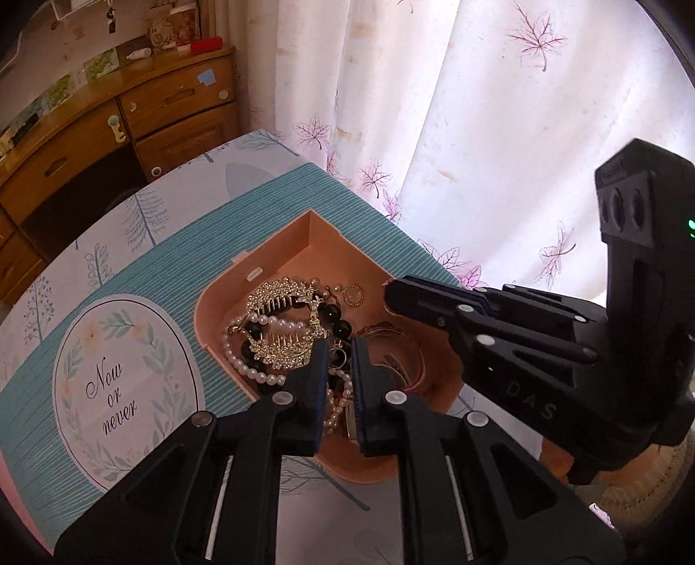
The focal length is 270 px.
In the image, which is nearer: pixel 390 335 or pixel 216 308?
pixel 216 308

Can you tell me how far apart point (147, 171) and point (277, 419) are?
0.87 metres

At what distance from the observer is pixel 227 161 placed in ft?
1.04

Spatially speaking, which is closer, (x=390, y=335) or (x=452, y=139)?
(x=390, y=335)

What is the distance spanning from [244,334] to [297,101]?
0.50 metres

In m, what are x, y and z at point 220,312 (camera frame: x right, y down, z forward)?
(-0.093, 0.031, 0.191)

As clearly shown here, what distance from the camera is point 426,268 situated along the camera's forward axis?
261 mm

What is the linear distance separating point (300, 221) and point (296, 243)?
2.5cm

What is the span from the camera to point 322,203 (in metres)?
0.29

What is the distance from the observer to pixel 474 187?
0.28 m

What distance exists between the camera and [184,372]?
18.2cm

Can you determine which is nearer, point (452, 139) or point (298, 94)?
point (452, 139)

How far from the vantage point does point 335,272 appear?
243 mm

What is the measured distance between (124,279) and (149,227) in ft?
0.22

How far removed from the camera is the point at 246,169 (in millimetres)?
310

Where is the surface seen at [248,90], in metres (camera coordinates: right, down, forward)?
(-0.250, -0.497, 0.572)

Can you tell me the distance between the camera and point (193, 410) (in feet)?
0.55

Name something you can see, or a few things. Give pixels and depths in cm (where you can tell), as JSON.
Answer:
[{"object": "floral curtain", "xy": [477, 130], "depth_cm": 23.1}, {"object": "gold rhinestone hair comb", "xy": [282, 314], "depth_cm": 21.1}, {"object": "round pendant", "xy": [352, 294], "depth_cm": 23.4}, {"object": "white pearl necklace", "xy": [243, 364]}, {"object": "peach jewelry box", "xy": [278, 248], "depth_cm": 21.5}, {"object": "teal striped mat", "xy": [172, 274], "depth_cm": 22.5}]
